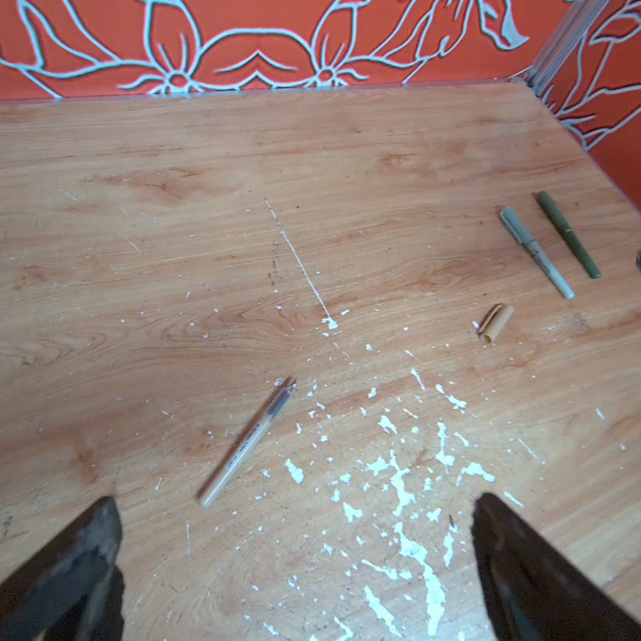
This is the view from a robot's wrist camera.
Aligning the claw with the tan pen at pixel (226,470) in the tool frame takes 5.2 cm left and 15.5 cm down.
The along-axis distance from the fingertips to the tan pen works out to 14.6 cm.
